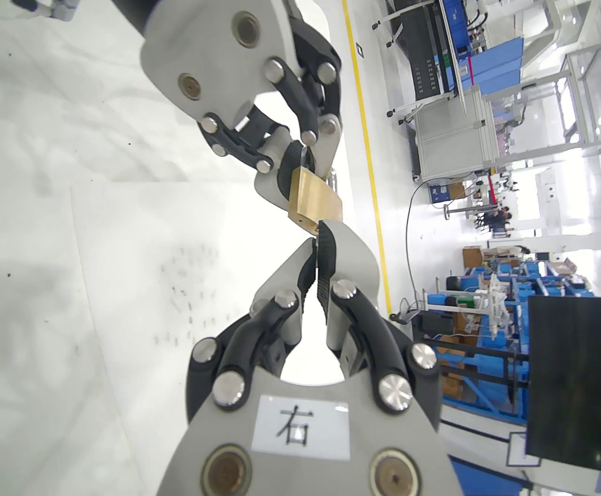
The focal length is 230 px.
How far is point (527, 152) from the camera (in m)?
2.29
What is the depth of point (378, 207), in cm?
223.1
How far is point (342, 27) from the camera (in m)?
2.06
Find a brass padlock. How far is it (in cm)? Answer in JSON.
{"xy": [314, 199], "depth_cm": 12.1}
